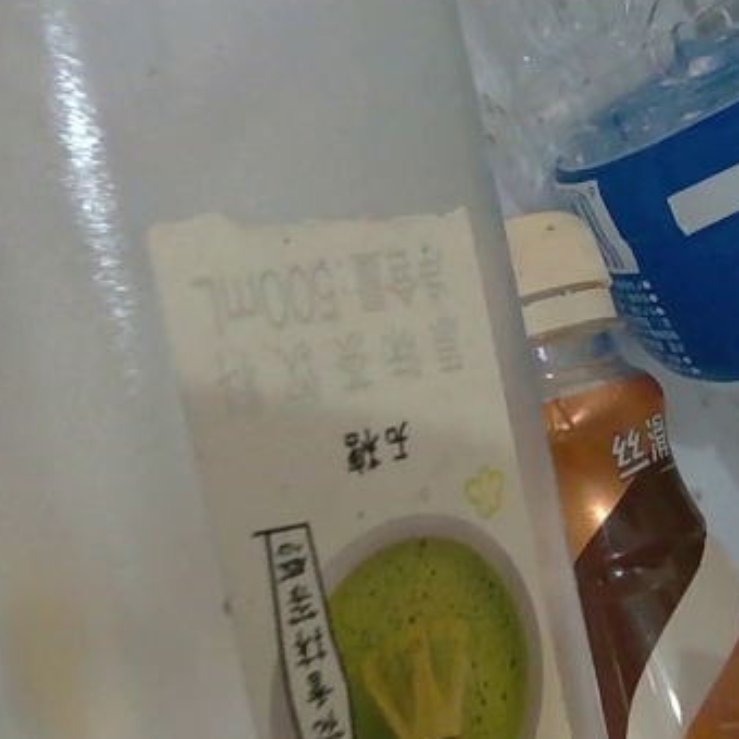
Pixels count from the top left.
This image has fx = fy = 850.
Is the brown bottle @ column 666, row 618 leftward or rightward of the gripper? right
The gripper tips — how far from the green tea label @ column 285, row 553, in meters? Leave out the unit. 0.033
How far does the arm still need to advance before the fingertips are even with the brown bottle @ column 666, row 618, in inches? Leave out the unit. 0.8
